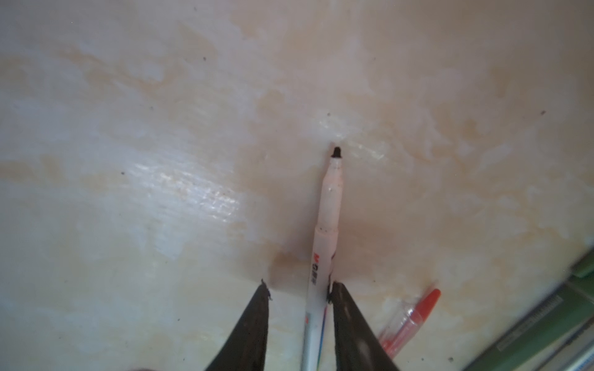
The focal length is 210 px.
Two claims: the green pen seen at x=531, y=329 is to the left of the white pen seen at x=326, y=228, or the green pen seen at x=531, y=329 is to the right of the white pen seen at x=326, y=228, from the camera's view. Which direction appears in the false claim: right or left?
left

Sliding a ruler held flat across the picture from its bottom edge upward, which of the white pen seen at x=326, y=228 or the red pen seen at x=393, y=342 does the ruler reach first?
the red pen

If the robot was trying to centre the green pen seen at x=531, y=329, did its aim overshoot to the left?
yes

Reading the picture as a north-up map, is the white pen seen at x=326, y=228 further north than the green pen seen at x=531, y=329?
yes

